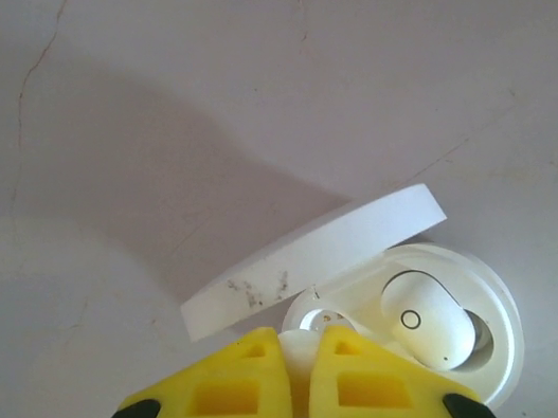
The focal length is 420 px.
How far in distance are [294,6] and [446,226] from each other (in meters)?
0.077

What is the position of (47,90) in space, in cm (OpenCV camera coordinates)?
(-10.6, -5.4, 19.2)

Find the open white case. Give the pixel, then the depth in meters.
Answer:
(485, 315), 0.083 meters

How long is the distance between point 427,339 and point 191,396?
0.160ft

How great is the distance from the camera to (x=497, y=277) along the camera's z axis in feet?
0.308

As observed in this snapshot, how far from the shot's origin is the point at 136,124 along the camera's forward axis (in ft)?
0.530

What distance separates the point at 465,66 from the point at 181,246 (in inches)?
4.27

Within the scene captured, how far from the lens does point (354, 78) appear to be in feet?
0.373

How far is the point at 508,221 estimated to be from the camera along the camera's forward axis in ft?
0.315

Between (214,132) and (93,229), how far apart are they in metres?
0.077

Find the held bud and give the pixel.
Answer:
(294,356)

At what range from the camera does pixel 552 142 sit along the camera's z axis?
9.0cm

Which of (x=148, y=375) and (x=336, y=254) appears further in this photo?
(x=148, y=375)

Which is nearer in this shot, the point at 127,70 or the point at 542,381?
the point at 542,381

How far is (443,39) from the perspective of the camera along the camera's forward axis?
0.331 feet

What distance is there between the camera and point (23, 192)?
20.7 centimetres

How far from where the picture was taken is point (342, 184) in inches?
4.64

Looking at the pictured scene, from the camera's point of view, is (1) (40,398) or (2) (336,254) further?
(1) (40,398)

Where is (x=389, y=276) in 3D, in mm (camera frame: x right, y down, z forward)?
(25, 15, 93)
